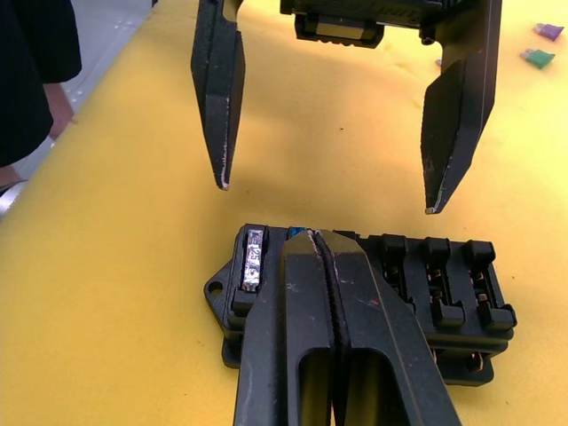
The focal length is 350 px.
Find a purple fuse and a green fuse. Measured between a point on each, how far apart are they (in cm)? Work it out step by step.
Purple fuse: pixel (551, 31), depth ≈ 24.7 cm
Green fuse: pixel (539, 58), depth ≈ 23.1 cm
Difference across the image ≈ 3.3 cm
Depth difference = 24.7 − 23.1 = 1.6 cm
Total distance = √(difference across the image² + depth difference²) = √(3.3² + 1.6²) = 3.7 cm
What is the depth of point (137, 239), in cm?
13.3
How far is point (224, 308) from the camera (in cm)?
11.4
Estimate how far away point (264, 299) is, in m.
0.068
